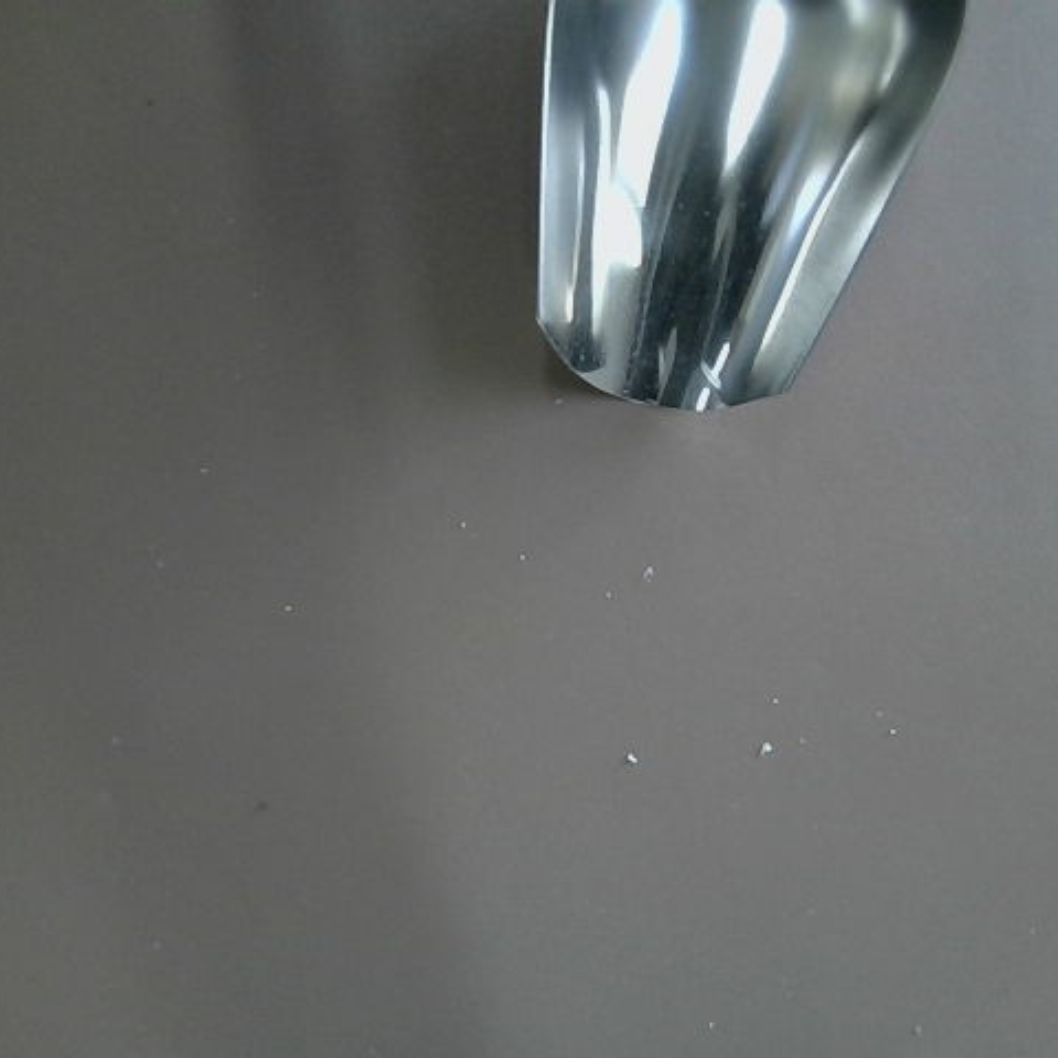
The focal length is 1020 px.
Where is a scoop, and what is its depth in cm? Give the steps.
Position in the image: (728, 148)
Edges: (541, 204), (884, 204)
Span in pixels = 884 − 541 = 343 px
Real span ≈ 8.6 cm
Distance from the camera = focal length × real span / span in pixels = 1020 × 8.6 / 343 = 25.6 cm
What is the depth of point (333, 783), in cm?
29.3
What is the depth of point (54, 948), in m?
0.293
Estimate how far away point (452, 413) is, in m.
0.283
